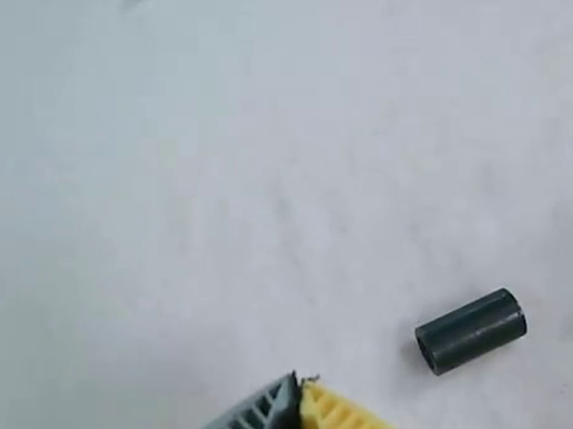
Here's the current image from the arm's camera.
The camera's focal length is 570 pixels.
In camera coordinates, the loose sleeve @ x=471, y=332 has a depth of 19.2 centimetres.
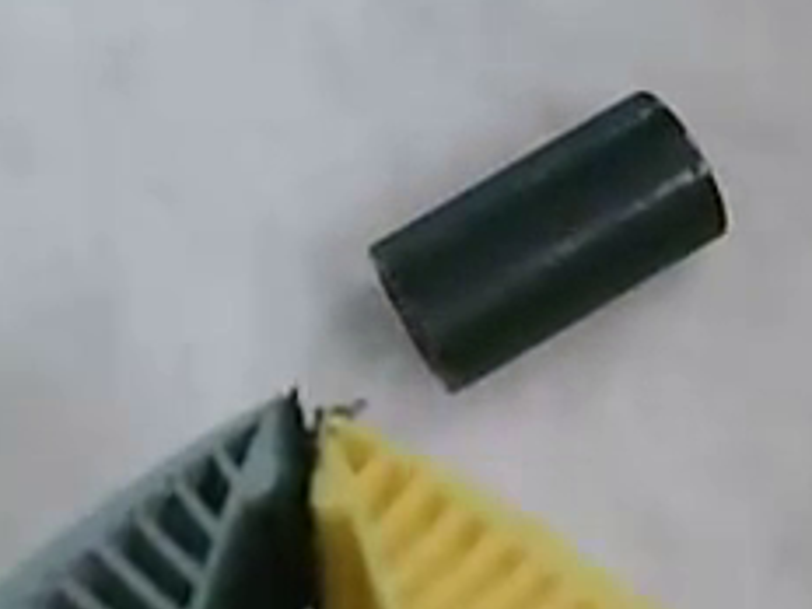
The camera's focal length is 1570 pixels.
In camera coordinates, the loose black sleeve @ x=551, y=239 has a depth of 16.7 centimetres.
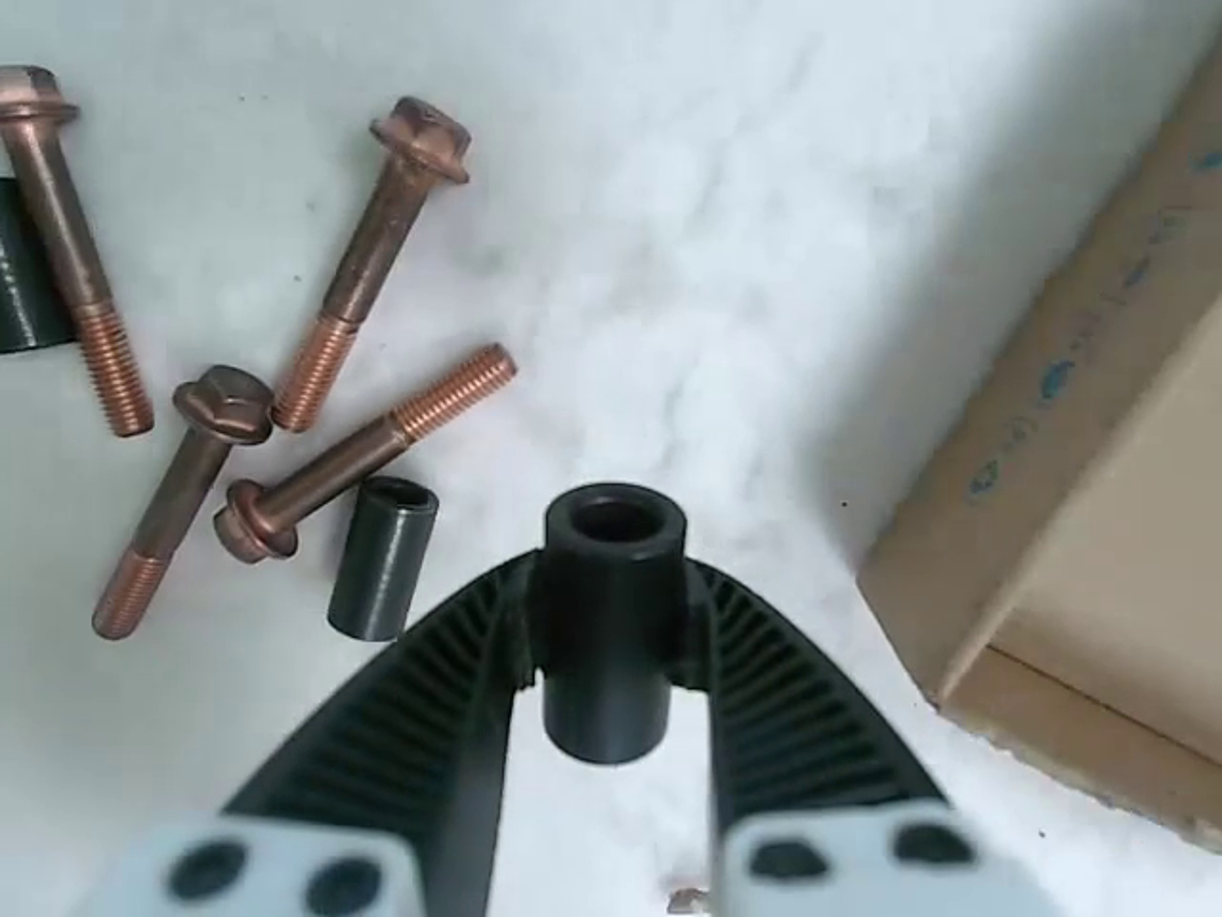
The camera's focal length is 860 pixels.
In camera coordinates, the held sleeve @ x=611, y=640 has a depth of 11.9 centimetres.
